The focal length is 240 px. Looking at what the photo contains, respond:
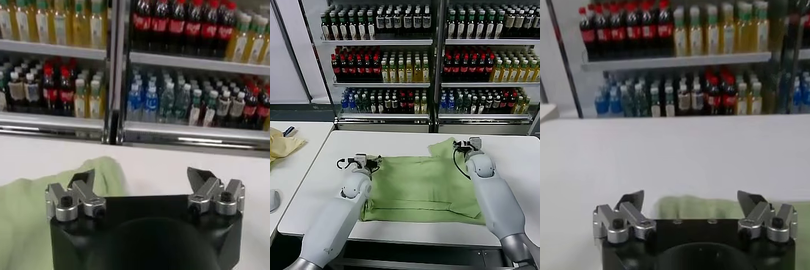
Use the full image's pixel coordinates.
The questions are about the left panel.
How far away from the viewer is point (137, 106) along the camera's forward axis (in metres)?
1.156

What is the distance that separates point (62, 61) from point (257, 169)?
1.141 metres

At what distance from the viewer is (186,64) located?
41.04 inches

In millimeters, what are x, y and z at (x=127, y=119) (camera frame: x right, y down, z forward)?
(-35, -76, 1168)

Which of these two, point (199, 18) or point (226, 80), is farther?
point (226, 80)

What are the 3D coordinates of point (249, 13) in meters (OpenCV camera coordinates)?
(0.513, -0.541, 1.041)

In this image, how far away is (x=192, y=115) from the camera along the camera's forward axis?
1.175m

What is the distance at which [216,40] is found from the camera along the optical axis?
1.039 m

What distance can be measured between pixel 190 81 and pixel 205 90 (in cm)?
10.0

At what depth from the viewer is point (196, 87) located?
3.812 ft

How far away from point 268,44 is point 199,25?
31.8 cm

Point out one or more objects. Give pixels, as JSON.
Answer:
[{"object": "sleeve cloth", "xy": [20, 220]}]

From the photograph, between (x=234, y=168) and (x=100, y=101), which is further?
(x=100, y=101)

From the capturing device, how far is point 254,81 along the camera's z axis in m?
1.199

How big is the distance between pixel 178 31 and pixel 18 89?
0.769m

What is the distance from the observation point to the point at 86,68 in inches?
49.49

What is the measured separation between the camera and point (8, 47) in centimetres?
102.4

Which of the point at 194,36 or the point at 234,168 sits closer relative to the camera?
the point at 234,168
